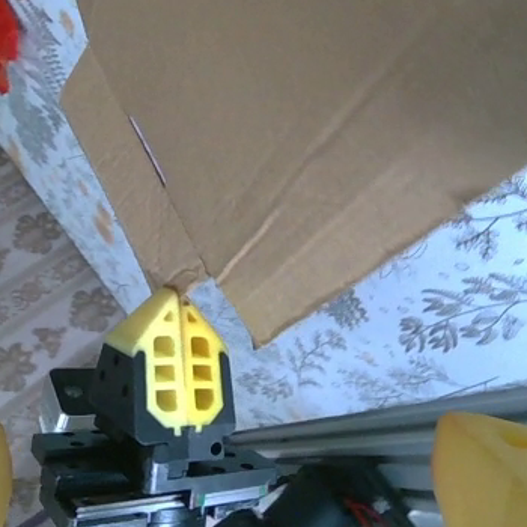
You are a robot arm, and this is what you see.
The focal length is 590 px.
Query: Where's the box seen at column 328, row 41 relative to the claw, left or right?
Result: Right.
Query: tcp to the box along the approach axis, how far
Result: Around 0.108 meters.
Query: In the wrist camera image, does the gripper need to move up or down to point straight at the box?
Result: Up.
